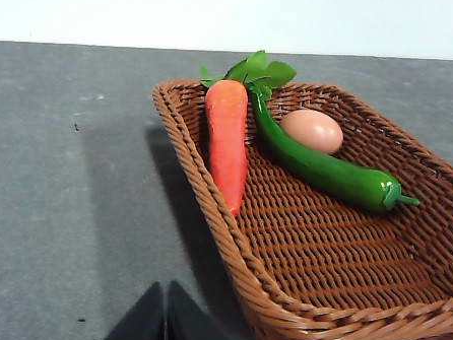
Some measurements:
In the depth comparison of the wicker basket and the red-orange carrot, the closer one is the wicker basket.
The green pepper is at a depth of 0.349 m.
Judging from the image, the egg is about 0.056 m long.
